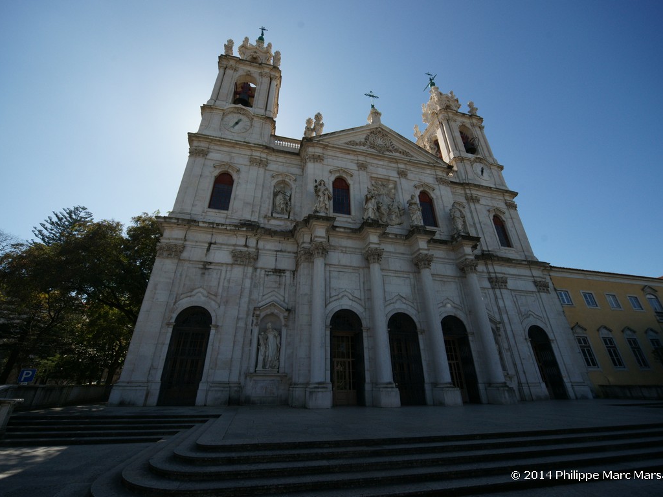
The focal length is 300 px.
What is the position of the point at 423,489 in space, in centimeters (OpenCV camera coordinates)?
(136, 356, 440)

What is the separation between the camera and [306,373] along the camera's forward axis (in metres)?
13.1

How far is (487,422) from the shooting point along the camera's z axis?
8.28 m

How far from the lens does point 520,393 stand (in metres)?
16.1

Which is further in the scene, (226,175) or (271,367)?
(226,175)

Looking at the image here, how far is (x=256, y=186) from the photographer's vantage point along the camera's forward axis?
1727 centimetres

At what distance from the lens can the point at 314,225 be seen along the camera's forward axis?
1492 cm

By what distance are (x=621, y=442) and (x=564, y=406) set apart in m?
7.76

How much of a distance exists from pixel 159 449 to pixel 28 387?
8318 mm

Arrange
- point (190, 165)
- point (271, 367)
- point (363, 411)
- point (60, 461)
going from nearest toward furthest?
point (60, 461) < point (363, 411) < point (271, 367) < point (190, 165)

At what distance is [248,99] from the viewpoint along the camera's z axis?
21.7 metres

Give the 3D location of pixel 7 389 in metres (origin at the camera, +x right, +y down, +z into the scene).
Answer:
(-9.24, 4.03, 8.38)

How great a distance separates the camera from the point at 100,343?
2286 cm

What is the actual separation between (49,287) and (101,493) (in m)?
15.6

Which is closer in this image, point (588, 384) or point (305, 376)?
point (305, 376)

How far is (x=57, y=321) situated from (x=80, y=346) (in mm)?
5310

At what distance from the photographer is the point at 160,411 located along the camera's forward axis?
33.8 feet

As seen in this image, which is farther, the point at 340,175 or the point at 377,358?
the point at 340,175

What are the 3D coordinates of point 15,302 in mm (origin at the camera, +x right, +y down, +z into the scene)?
(-18771, 3199, 17473)

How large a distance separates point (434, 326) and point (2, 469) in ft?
47.9

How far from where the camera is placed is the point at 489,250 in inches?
795

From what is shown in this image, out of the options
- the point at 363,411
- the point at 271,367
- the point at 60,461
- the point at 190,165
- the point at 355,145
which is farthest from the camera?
the point at 355,145

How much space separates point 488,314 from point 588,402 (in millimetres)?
5710
